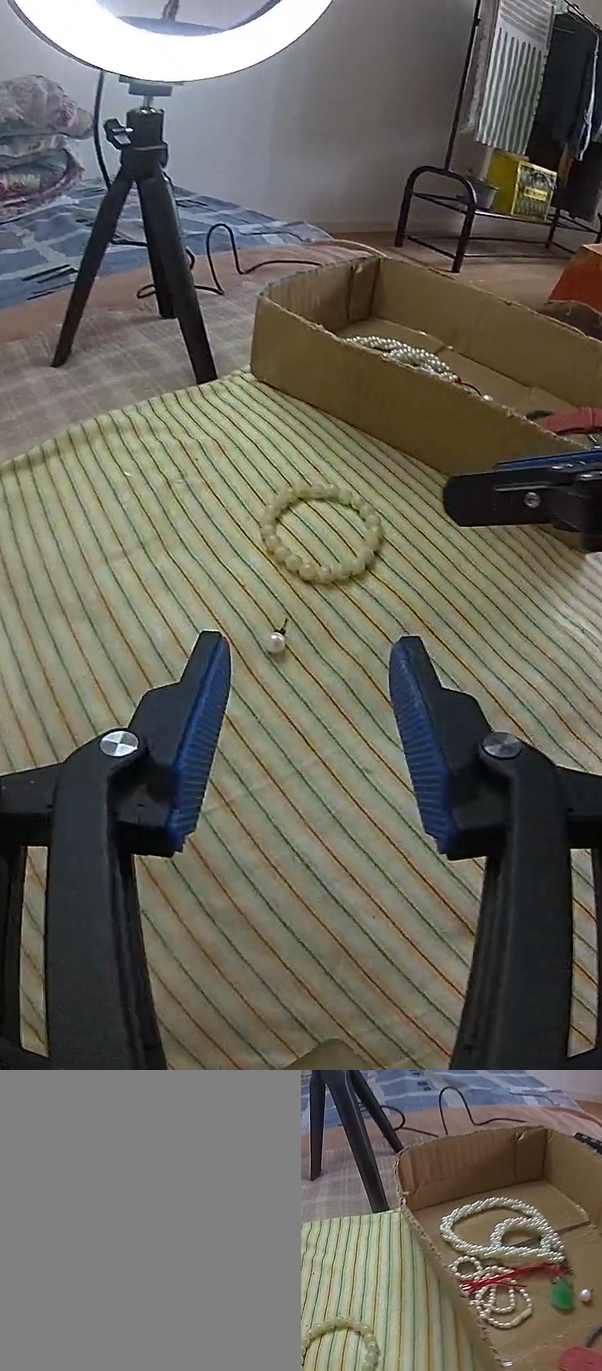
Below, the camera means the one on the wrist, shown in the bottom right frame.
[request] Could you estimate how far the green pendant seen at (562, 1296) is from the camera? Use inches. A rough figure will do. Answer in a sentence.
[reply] Relative to the camera, the green pendant seen at (562, 1296) sits at a depth of 9 inches.
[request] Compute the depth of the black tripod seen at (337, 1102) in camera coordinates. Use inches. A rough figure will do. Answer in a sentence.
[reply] In camera coordinates, the black tripod seen at (337, 1102) has a depth of 11 inches.
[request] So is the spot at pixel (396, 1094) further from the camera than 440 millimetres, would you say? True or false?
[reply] true
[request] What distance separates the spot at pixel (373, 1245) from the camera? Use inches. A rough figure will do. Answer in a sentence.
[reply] The range from the camera to the spot at pixel (373, 1245) is 11 inches.
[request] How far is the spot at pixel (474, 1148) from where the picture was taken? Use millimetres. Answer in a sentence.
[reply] Seen from the camera, the spot at pixel (474, 1148) lies at a depth of 296 millimetres.
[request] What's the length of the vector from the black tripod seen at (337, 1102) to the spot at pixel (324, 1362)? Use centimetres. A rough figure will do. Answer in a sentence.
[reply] The distance of the black tripod seen at (337, 1102) from the spot at pixel (324, 1362) is about 23 centimetres.
